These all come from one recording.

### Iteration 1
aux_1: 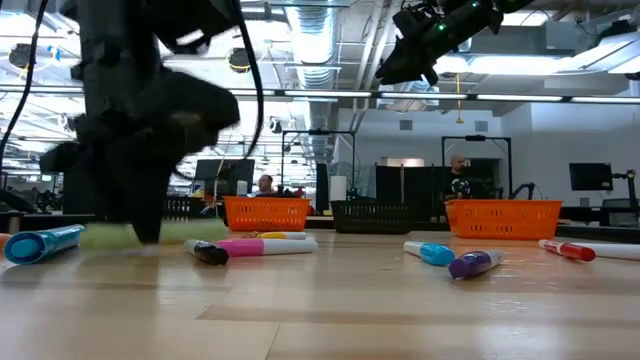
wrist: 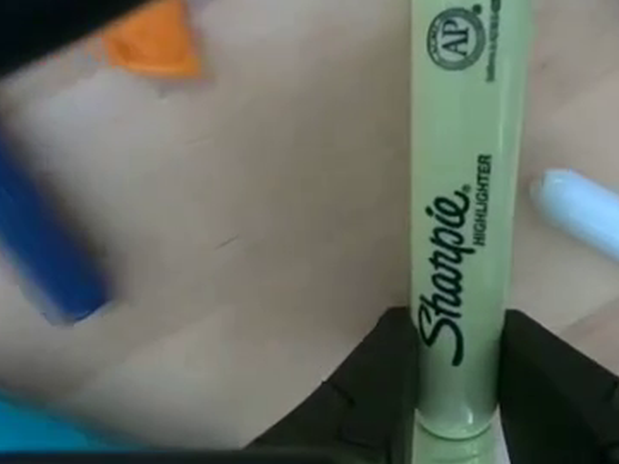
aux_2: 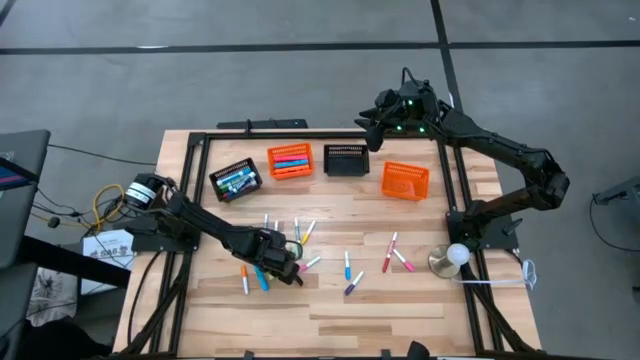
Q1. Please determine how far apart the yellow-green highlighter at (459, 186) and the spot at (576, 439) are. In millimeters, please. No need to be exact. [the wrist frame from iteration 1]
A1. 39 mm

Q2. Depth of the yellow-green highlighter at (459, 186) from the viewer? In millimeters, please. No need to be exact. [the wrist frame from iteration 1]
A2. 82 mm


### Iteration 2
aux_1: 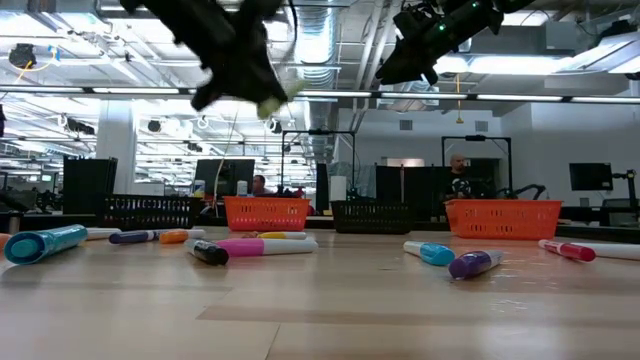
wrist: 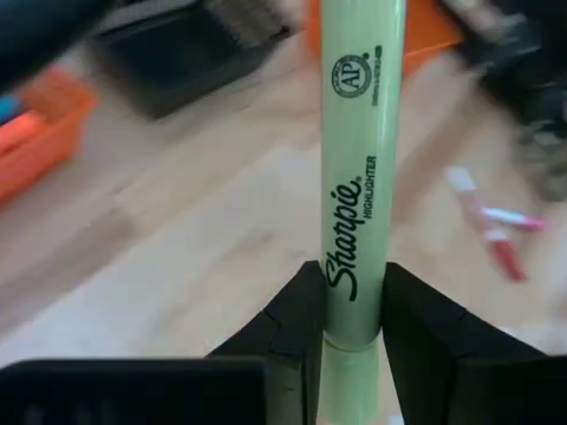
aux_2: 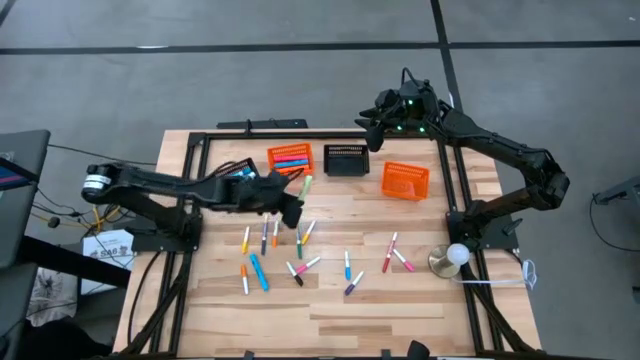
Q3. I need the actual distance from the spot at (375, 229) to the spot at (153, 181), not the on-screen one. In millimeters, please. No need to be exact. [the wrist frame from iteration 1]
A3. 39 mm

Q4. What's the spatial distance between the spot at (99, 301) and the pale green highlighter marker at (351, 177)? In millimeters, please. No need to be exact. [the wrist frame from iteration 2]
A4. 214 mm

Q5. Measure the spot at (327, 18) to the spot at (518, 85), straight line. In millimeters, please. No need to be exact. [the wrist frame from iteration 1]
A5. 34 mm

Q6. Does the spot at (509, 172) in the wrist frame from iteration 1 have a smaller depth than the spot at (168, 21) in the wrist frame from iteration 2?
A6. yep

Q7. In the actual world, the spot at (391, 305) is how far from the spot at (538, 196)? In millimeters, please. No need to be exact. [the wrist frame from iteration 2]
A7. 454 mm

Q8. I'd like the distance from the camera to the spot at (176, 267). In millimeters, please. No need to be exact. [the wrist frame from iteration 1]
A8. 104 mm

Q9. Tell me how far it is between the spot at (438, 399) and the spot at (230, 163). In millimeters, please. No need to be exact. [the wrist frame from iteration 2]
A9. 273 mm

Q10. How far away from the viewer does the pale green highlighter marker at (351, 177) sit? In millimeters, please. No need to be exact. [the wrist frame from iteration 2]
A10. 83 mm

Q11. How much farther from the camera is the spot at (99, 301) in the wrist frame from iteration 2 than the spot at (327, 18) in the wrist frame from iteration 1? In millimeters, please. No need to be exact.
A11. 151 mm

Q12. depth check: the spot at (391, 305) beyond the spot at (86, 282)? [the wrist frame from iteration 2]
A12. nope

